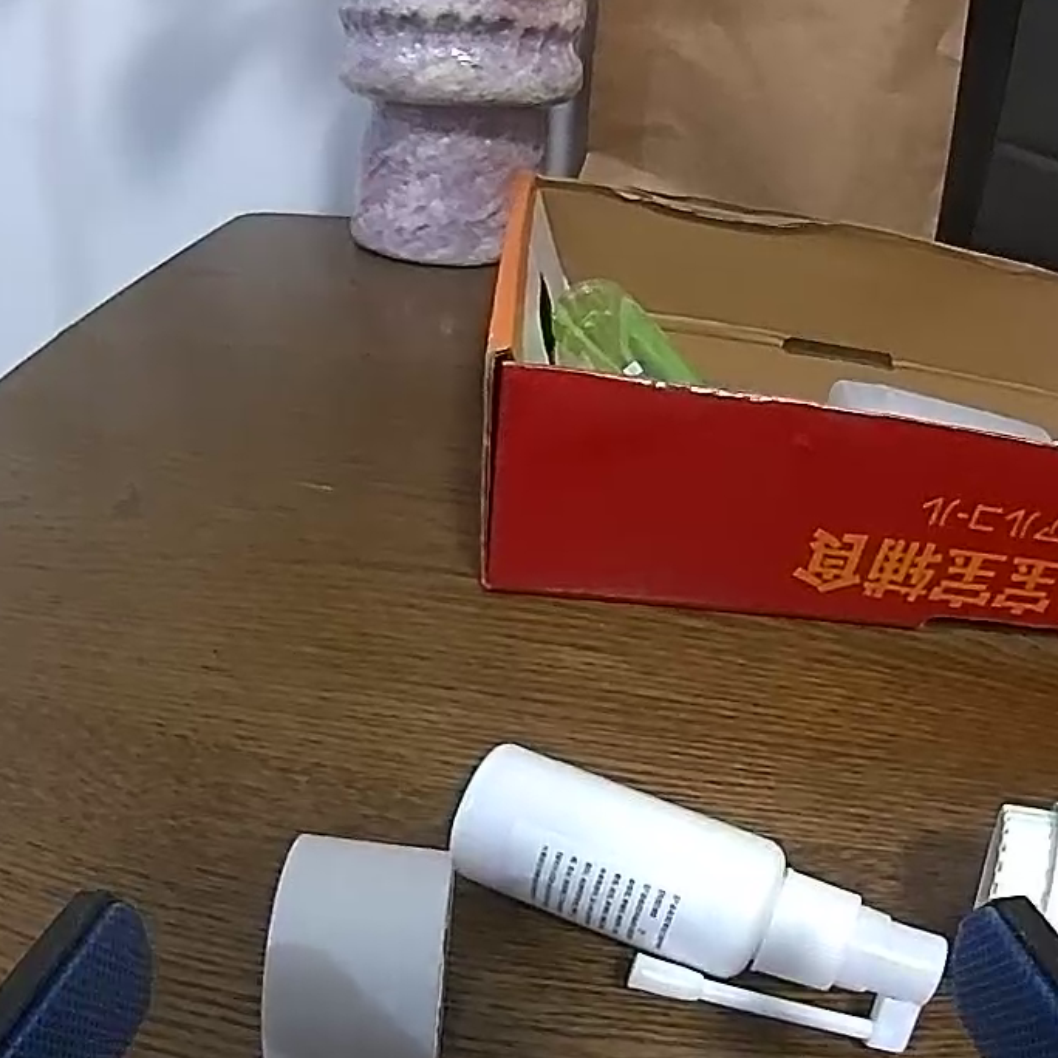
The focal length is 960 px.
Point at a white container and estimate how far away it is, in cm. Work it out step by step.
Position in the image: (679, 885)
Edges: (674, 962), (725, 824)
Span in the image = √((725 - 674)² + (962 - 824)²) = 147 px
Real span ≈ 2.7 cm
Depth = focal length × real span / span in the image = 960 × 2.7 / 147 = 17.6 cm
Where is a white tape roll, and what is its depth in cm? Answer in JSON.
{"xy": [362, 913], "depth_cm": 13.0}
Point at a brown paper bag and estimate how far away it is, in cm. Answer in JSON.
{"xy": [783, 5], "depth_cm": 41.1}
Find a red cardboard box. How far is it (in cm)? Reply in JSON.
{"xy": [723, 494], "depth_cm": 23.8}
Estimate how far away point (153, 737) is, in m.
0.207
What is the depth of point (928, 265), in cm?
40.7
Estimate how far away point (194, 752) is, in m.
0.206
